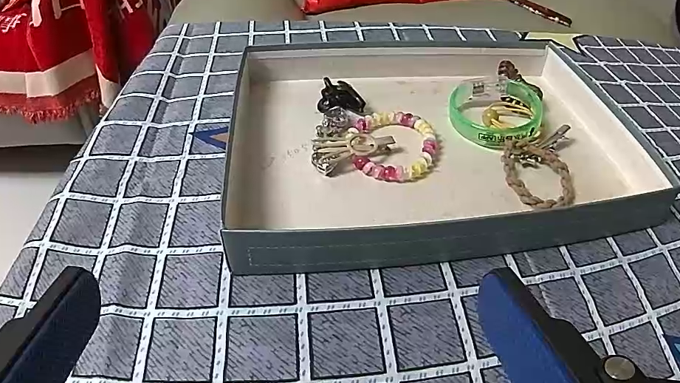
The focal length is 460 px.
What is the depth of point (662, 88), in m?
0.383
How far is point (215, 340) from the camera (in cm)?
20.1
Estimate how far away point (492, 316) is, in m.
0.098
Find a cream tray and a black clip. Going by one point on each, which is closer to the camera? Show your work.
Cream tray: at (269, 215), depth ≈ 26.4 cm
Black clip: at (339, 95), depth ≈ 34.6 cm
Comparison: 26.4 < 34.6
Answer: cream tray
